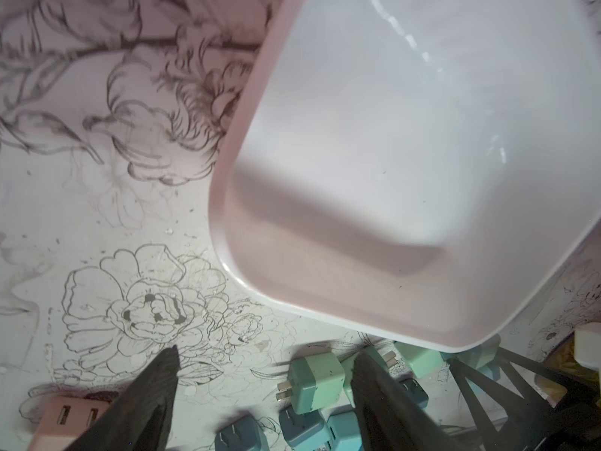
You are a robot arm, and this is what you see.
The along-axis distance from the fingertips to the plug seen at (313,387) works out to 7.3 centimetres.
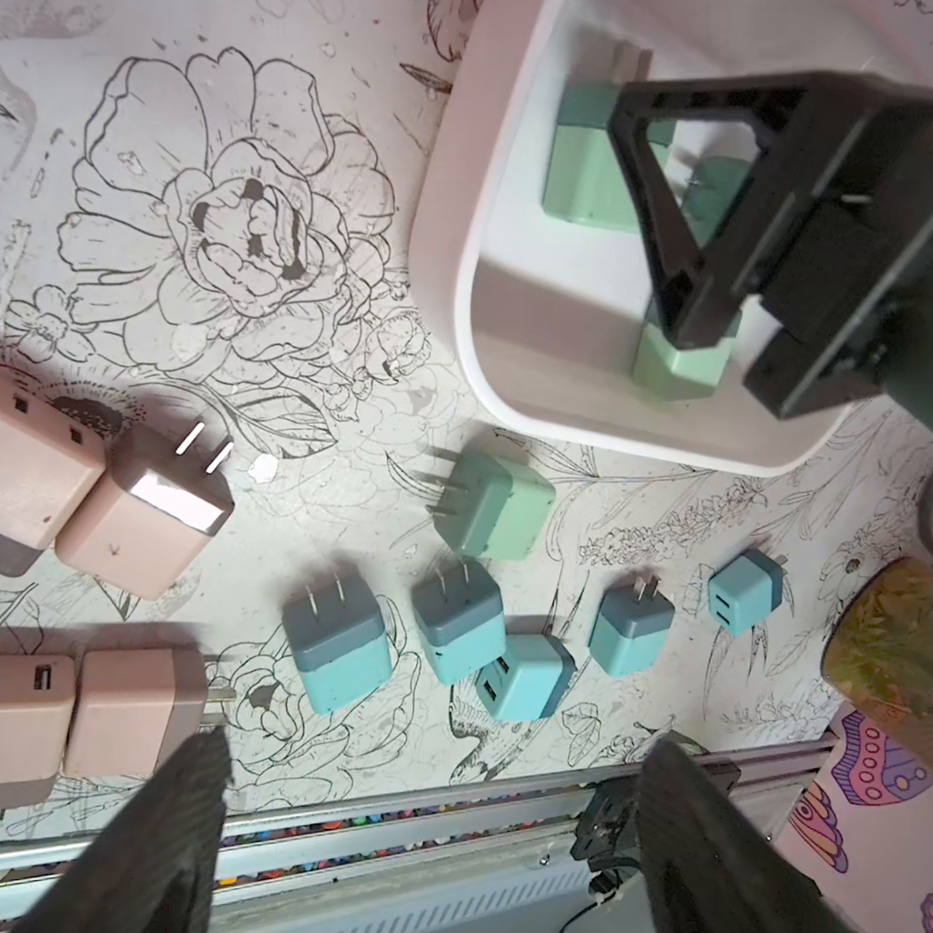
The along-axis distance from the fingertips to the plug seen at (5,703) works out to 8.6 centimetres.
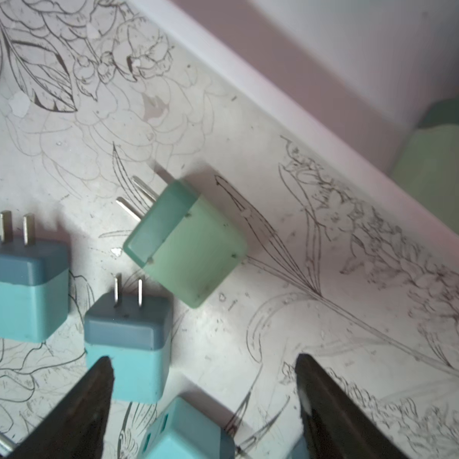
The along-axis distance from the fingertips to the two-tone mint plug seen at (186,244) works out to 3.6 centimetres.
